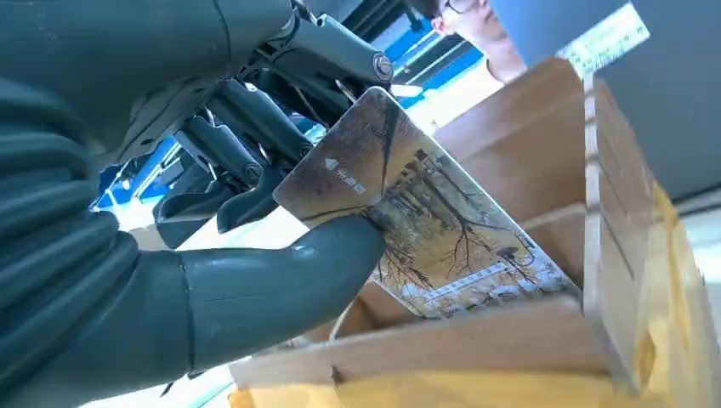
1. need distance point column 449, row 139 to point column 508, row 107
(in centimetres) Round it.
4 cm
2. Say the depth of point column 508, row 107. (in centimetres) Round it.
22 cm
3. Along the viewing direction, how far away is point column 449, row 139 in centimetres? Round it.
25 cm
4. How far does the camera sit from point column 467, row 138 in centimetres? Round it.
24 cm
